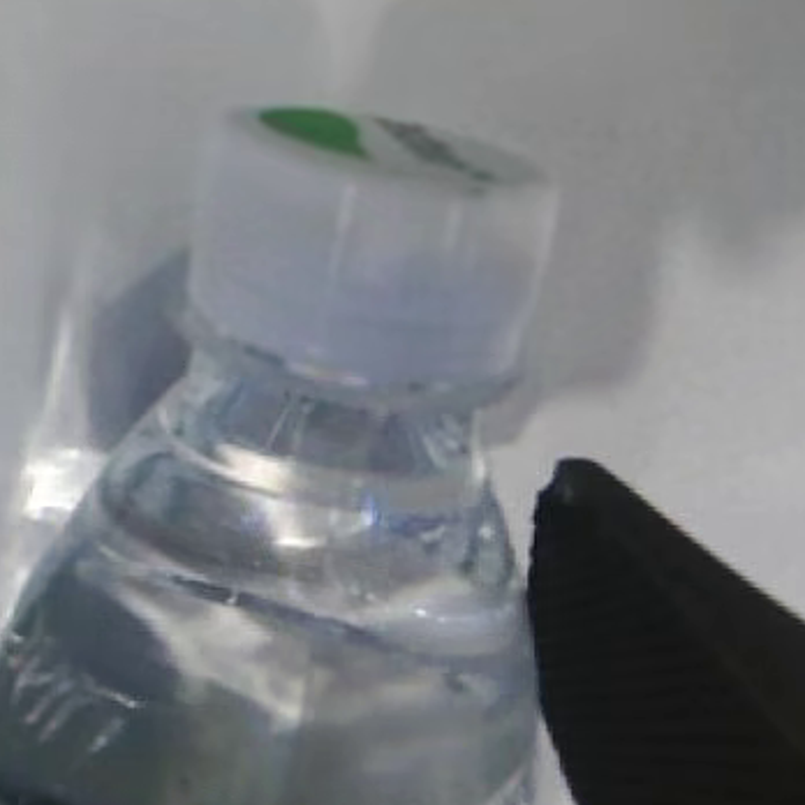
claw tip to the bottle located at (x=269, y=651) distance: 2.3 centimeters
